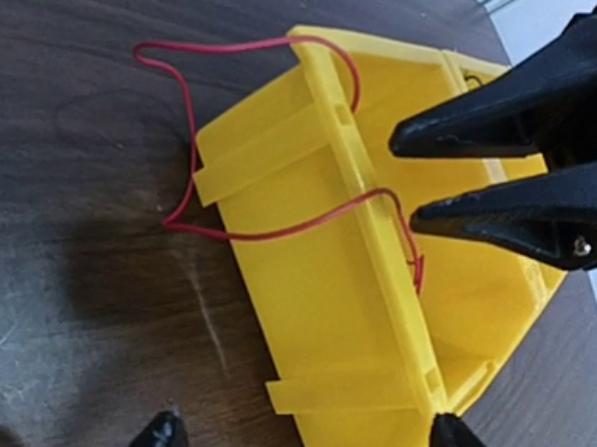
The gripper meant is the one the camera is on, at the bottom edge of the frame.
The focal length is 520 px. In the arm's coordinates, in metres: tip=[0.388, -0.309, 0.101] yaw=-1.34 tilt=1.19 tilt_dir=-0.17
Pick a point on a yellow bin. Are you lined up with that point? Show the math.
Yellow bin: pixel (373, 356)
Where the gripper would land, going straight down: (115, 443)
Error right in the picture ~ 0.065 m
Error up in the picture ~ 0.034 m
Picture right, in the arm's axes = (cos(yaw), sin(yaw)) = (cos(-1.34), sin(-1.34)) = (0.229, -0.973)
Picture up, in the arm's axes = (-sin(yaw), cos(yaw)) = (0.973, 0.229)
Move = error right * picture right + error up * picture up = 0.065 * (0.229, -0.973) + 0.034 * (0.973, 0.229) = (0.048, -0.055) m
Target = tip + move = (0.388, -0.309) + (0.048, -0.055) = (0.436, -0.364) m
Distance to move = sqrt(0.048**2 + (-0.055)**2) = 0.073 m
Lined up (within 0.02 m)? 0.073 >= 0.02, so no
